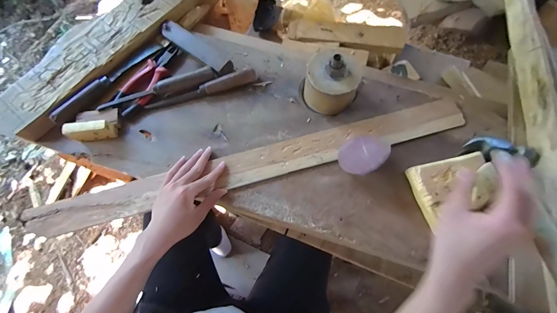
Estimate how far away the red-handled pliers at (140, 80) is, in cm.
56.7
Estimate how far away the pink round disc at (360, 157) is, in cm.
47.2
